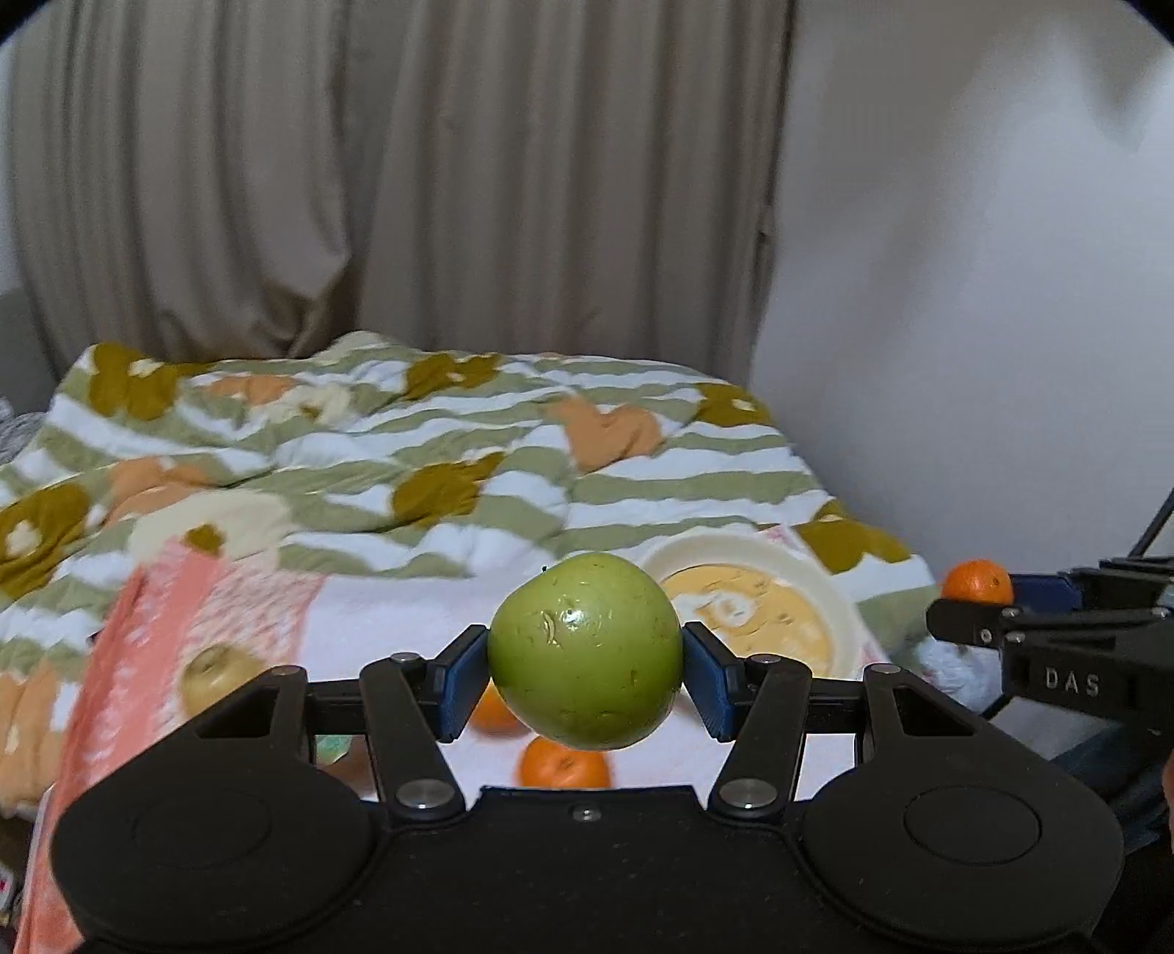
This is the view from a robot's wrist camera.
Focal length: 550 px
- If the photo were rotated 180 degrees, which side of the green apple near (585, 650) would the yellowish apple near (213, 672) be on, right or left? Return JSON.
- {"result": "right"}
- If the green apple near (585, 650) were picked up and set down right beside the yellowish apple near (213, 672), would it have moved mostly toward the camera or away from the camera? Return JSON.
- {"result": "away from the camera"}
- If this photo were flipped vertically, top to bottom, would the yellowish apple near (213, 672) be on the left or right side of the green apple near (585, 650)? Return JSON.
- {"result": "left"}
